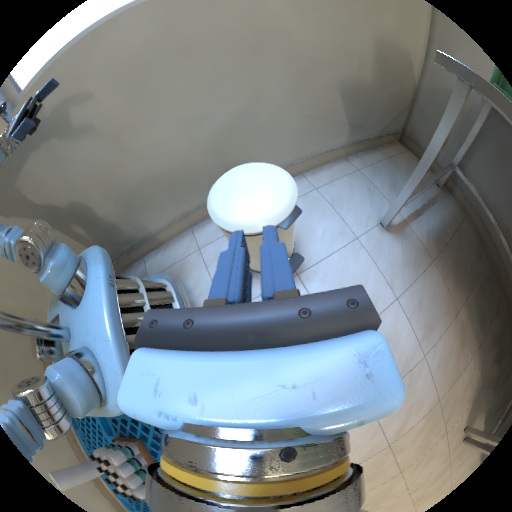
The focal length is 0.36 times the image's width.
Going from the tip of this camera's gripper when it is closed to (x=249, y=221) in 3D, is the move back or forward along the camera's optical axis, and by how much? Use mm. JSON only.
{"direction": "forward", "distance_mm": 269}

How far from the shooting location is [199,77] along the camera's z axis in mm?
340

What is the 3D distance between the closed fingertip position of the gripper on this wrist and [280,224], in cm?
28.7

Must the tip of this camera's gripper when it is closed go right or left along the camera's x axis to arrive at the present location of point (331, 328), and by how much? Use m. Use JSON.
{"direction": "right", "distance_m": 0.024}

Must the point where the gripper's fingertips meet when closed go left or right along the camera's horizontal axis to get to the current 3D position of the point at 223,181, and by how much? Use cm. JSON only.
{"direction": "left", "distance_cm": 9.0}

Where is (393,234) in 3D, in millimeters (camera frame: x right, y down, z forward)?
(667, -104, 720)

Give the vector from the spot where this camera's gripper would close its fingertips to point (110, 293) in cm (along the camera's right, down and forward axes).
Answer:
(-37.5, 10.8, 21.3)

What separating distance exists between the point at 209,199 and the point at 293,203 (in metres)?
0.224

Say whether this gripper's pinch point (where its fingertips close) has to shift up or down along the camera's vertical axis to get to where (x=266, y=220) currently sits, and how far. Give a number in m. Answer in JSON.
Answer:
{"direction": "up", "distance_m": 0.070}

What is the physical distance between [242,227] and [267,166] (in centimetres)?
20.2

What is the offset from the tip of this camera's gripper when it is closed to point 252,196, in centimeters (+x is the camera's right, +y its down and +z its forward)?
(-0.8, -13.2, 27.7)

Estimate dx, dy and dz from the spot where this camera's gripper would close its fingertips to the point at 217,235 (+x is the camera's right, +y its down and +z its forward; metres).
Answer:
(-0.183, -0.086, 0.712)

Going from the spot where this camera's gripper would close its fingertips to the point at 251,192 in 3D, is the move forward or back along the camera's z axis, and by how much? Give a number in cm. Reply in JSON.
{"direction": "forward", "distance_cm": 28.2}

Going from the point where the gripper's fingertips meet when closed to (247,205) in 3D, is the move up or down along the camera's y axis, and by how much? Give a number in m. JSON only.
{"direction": "up", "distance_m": 0.109}

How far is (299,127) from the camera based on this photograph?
0.654 m

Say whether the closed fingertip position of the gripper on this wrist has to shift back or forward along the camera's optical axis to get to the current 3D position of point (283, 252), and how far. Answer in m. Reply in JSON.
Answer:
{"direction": "back", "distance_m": 0.045}

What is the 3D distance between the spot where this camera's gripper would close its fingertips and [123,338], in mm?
425

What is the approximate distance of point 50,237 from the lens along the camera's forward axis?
277mm

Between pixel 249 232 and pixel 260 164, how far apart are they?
0.711 ft

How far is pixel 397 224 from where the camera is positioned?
0.734 metres
